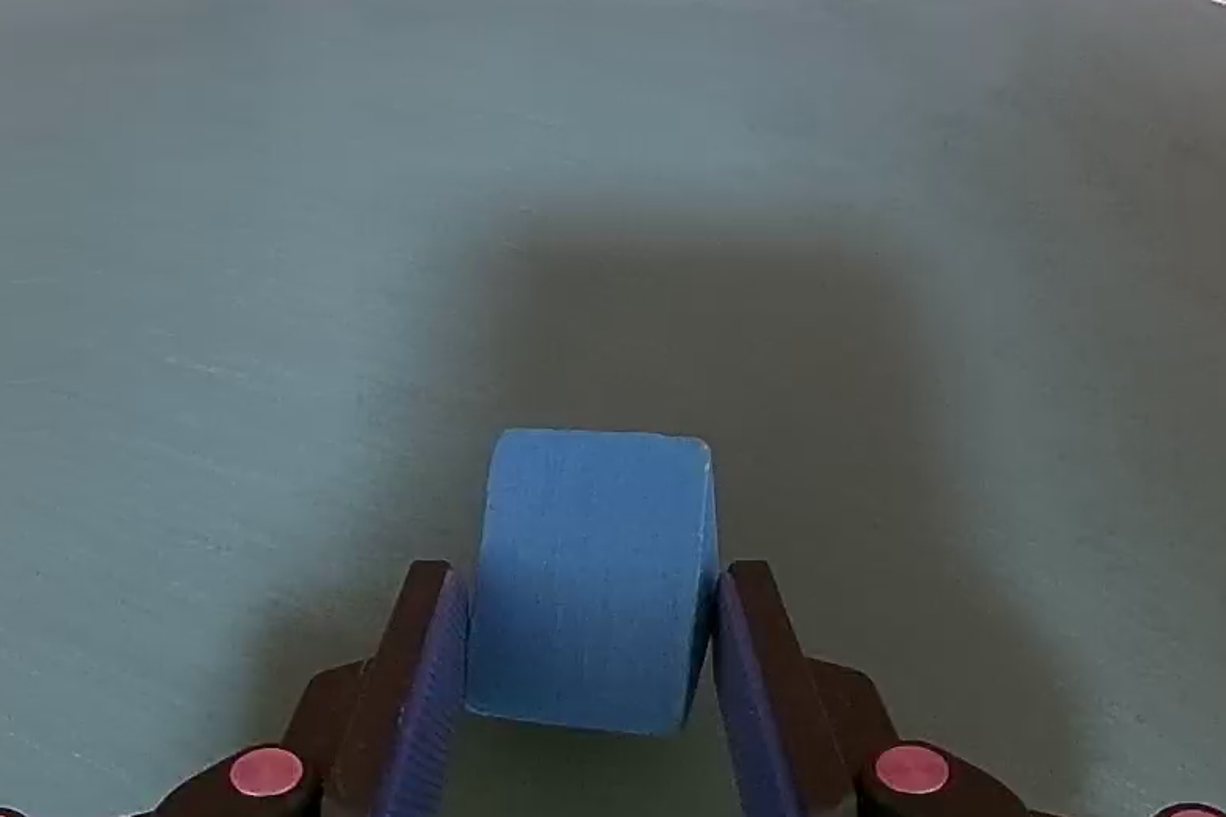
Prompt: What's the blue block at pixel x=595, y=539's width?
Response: About 30 mm.

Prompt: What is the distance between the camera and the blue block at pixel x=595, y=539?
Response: About 118 mm.

